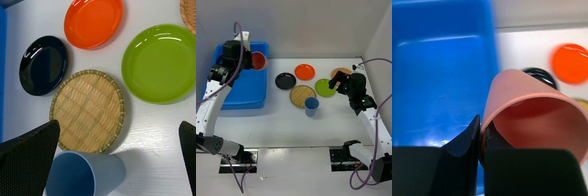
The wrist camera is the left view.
If I'm looking through this camera, how far away is the lime green plate @ x=163, y=62? [cm] Round it.
38 centimetres
In which lateral direction, left or right, does the lime green plate @ x=163, y=62 sit relative to the gripper?
right
